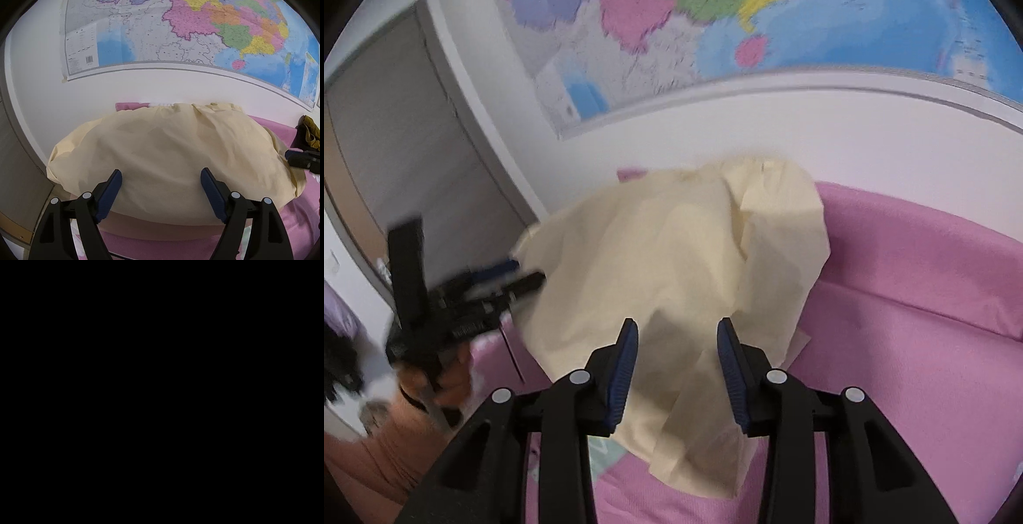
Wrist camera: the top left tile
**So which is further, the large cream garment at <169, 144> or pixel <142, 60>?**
pixel <142, 60>

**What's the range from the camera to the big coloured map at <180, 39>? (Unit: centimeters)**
around 22.2 cm

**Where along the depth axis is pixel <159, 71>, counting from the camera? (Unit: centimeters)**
around 27.5 cm

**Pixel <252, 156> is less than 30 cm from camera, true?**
yes

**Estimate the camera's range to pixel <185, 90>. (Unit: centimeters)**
around 29.0 cm

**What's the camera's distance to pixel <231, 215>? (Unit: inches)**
around 2.0 in

